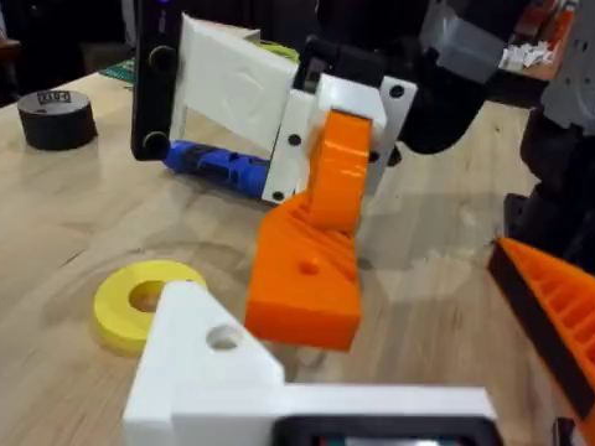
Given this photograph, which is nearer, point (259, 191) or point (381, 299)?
point (381, 299)

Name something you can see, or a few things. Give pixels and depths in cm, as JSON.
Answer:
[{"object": "holder", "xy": [205, 353], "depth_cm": 12.3}, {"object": "screwdriver", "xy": [217, 167], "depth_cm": 50.8}, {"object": "wedge", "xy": [310, 254], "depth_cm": 17.0}, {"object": "disc", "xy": [143, 299], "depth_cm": 36.9}]

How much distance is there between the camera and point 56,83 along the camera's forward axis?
2.319 m

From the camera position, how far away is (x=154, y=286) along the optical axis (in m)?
0.373

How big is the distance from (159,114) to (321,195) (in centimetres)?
19.8

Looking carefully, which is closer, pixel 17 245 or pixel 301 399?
pixel 301 399

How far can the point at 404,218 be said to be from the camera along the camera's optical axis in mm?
522

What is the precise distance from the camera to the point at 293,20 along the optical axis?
1483 millimetres

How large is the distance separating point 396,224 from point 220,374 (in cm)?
41.4

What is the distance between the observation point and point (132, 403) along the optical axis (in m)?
0.115

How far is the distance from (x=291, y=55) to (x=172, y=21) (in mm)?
634

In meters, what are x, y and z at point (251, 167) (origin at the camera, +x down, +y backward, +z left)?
(-0.061, -0.497, 0.051)

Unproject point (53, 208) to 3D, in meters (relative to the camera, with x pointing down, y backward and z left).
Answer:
(-0.015, -0.460, 0.253)

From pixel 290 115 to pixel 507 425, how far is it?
0.855 feet

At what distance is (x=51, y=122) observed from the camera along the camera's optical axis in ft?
1.758

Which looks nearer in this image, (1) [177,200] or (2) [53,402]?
(2) [53,402]

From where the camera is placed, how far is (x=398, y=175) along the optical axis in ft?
1.986

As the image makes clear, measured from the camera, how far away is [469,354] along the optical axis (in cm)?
36.8
